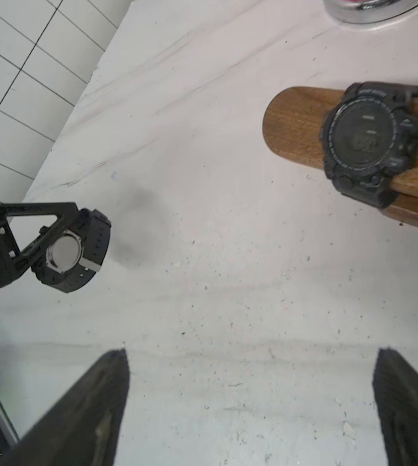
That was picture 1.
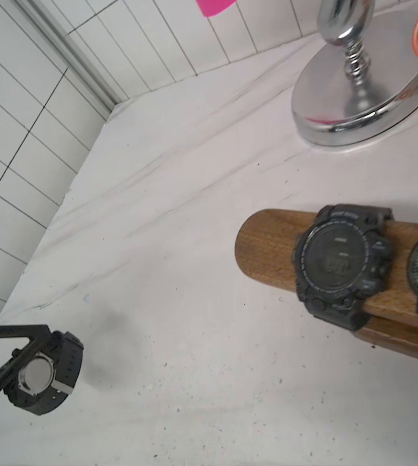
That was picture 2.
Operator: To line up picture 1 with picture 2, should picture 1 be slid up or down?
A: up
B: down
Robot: B
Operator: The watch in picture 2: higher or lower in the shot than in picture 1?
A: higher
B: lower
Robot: B
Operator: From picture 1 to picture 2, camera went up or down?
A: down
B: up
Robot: B
